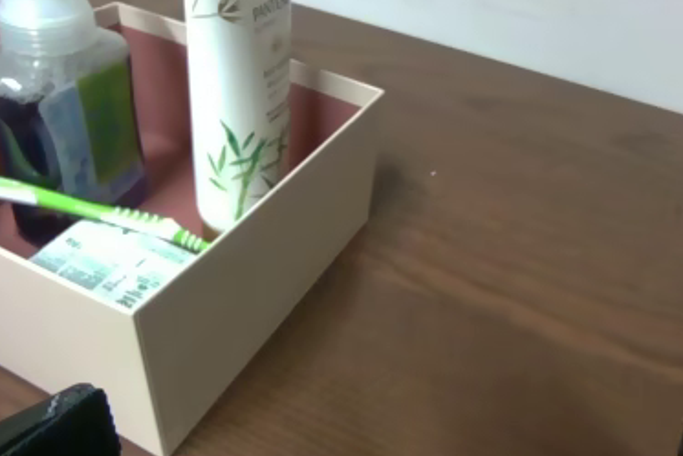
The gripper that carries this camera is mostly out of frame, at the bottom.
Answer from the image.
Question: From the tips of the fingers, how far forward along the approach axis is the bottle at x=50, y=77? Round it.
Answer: 0.21 m

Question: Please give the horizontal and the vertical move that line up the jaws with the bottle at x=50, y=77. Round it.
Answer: 0.16 m left, 0.02 m up

